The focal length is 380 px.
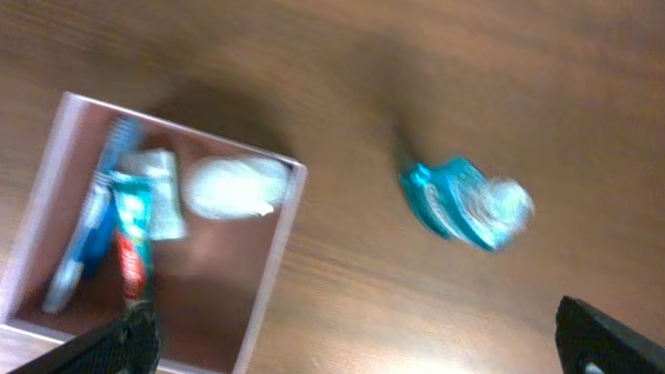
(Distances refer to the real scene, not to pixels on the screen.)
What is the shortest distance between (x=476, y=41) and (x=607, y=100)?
171 millimetres

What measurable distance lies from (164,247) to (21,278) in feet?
0.379

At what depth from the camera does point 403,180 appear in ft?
1.359

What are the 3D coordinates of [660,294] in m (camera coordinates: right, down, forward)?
(0.382, 0.125, 0.428)

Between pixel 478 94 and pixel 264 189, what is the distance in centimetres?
27.3

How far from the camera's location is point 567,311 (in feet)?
0.289

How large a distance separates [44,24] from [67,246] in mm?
234

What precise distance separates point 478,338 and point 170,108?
0.415m

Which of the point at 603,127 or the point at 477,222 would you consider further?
the point at 603,127

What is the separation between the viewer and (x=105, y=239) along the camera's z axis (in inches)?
14.79

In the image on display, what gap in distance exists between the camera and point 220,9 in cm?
41.1

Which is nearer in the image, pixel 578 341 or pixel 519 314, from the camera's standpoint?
pixel 578 341

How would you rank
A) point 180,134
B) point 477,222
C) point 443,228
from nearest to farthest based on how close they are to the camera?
point 477,222 < point 443,228 < point 180,134

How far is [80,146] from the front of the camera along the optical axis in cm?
33.4

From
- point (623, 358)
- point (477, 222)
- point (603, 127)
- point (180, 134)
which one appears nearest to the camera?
point (623, 358)

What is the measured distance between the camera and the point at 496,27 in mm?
426

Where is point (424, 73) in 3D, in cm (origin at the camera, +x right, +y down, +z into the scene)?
(10.2, -12.6, 42.0)

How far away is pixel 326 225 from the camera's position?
0.410m

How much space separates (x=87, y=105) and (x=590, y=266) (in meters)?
0.534

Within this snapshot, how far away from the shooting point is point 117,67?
40.3 centimetres

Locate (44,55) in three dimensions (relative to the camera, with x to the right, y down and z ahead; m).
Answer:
(-0.297, -0.136, 0.400)

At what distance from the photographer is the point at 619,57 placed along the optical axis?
432mm

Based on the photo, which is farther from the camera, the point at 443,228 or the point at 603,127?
the point at 603,127
